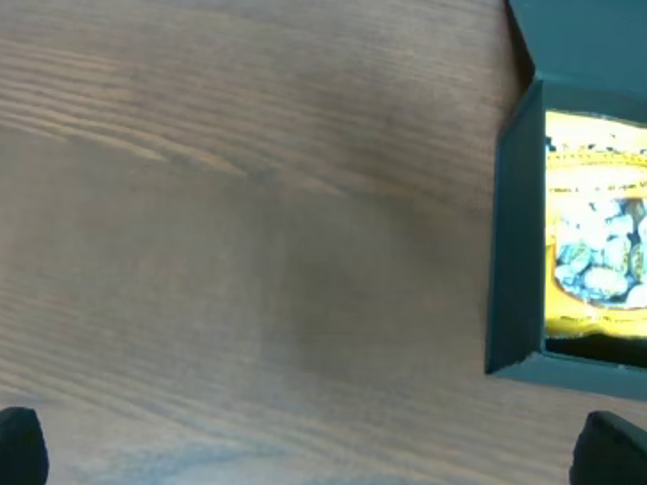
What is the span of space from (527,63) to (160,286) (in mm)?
338

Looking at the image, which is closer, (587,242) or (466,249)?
(587,242)

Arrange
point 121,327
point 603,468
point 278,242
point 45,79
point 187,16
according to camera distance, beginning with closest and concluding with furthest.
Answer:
point 603,468 < point 121,327 < point 278,242 < point 45,79 < point 187,16

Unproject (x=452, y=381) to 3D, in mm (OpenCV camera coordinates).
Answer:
(84, 90, 380)

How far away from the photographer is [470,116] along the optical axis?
0.453 metres

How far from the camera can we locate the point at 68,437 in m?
0.353

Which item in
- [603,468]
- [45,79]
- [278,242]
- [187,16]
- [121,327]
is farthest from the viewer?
[187,16]

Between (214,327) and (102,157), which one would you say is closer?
(214,327)

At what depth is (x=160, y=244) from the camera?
401mm

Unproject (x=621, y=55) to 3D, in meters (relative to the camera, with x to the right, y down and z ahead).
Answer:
(0.210, -0.132, 0.412)

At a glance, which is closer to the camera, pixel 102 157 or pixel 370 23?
pixel 102 157

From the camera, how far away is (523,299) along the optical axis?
0.346 metres

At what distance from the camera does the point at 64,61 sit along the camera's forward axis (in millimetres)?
449

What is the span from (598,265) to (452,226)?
3.86 inches

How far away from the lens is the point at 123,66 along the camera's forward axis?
450 millimetres

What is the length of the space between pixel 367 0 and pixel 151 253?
0.911 feet

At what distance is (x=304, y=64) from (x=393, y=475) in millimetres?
309

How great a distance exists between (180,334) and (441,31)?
0.322 meters

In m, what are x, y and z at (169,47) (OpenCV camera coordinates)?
(-0.124, -0.157, 0.460)

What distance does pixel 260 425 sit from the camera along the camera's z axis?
0.363m

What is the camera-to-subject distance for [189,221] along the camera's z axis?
408 millimetres

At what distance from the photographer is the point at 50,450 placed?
350 mm

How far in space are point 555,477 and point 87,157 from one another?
38.6 centimetres
